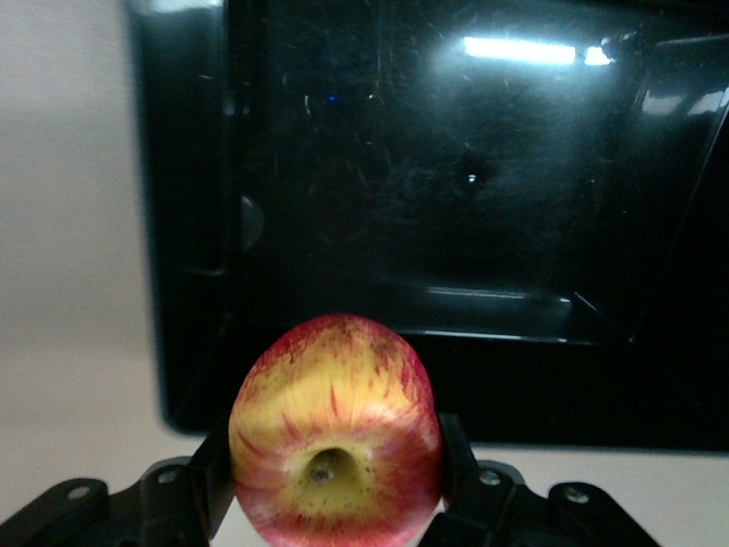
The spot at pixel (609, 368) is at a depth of 31 centimeters.
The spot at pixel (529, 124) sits 26 centimeters from the camera.
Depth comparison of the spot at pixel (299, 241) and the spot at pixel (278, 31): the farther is the spot at pixel (299, 241).
